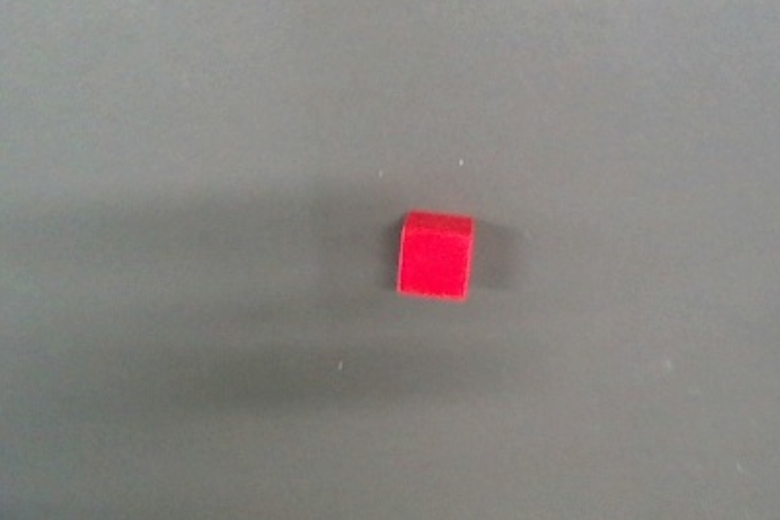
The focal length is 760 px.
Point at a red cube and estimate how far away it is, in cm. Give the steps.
Location: (434, 257)
Endpoints: (431, 295), (440, 213)
Size in pixels = sqrt((440 - 431)^2 + (295 - 213)^2) = 82 px
Actual size: about 4.3 cm
Distance = focal length * actual size / size in pixels = 760 * 4.3 / 82 = 39.9 cm
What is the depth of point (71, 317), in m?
0.431
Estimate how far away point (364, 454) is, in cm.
46.0
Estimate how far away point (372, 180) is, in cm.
40.5
